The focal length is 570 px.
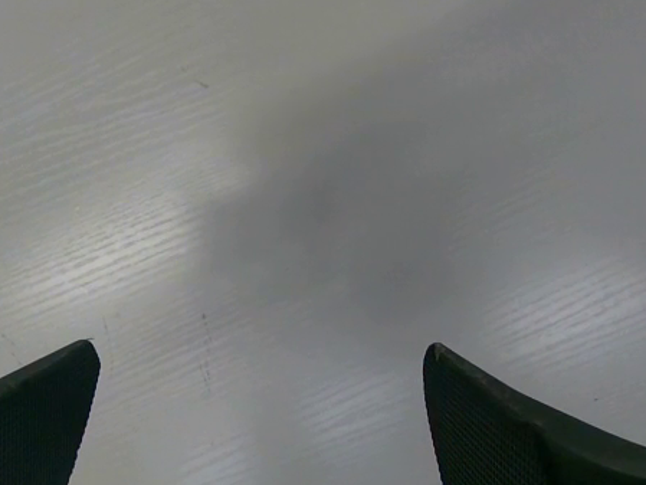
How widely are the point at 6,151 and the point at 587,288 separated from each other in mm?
316

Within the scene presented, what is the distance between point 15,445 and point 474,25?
27.8 cm

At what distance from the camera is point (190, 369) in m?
0.301

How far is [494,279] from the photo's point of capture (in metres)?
0.312

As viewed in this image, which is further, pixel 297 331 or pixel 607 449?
pixel 297 331

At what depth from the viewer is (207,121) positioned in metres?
0.287

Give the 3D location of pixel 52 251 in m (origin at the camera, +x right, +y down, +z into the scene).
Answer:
(-0.142, 0.004, 0.287)

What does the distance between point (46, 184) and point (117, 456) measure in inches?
6.08

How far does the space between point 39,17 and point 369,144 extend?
174mm

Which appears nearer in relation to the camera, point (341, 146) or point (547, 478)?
point (547, 478)

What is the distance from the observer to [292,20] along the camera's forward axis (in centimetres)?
28.5

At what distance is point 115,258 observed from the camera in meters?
0.290

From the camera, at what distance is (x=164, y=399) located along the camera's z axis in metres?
0.302

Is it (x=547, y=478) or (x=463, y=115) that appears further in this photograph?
(x=463, y=115)

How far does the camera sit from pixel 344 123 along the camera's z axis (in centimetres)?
29.4

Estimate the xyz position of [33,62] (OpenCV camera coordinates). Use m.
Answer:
(-0.143, -0.089, 0.275)

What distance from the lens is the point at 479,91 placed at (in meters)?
0.299

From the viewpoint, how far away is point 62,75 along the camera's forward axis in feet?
0.910

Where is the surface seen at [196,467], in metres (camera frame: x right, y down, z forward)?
(-0.072, 0.128, 0.308)

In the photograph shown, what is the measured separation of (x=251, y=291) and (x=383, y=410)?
10.1cm

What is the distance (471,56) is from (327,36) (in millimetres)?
73
